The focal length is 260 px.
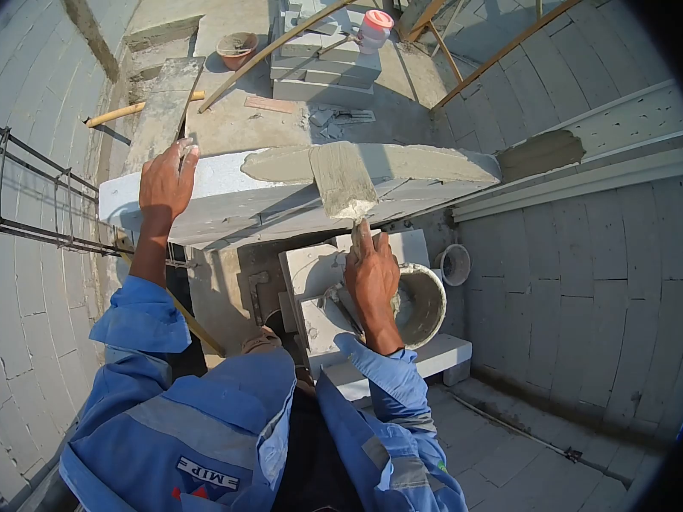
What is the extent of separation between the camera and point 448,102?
1.449m

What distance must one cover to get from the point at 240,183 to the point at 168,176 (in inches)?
4.78

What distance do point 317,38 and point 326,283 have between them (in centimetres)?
117.7

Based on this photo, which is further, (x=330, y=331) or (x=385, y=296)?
(x=330, y=331)

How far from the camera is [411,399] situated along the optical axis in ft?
1.200

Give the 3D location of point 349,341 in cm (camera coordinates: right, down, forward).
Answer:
(1.5, 14.9, 44.3)

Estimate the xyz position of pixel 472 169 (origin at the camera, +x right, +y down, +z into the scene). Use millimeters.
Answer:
(318, -206, 550)

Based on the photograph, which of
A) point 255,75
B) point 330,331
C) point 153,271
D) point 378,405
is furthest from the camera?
point 255,75

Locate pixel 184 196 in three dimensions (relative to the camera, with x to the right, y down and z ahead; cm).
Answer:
(-23.6, -9.3, 34.0)

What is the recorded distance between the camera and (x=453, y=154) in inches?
20.65

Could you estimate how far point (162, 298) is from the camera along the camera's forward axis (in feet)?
1.068

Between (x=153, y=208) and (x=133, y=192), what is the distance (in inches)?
2.82

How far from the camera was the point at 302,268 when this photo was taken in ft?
3.207

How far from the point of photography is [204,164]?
1.251ft

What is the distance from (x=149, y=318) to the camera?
11.63 inches

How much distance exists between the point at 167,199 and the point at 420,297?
2.828ft

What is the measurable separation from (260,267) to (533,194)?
1.466 m

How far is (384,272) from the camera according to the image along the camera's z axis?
423mm

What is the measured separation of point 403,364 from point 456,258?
1.420 m

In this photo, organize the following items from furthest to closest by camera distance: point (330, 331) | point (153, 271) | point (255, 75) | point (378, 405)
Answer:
point (255, 75) → point (330, 331) → point (378, 405) → point (153, 271)

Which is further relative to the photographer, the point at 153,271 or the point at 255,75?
the point at 255,75

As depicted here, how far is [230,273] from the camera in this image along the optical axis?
1.296 metres
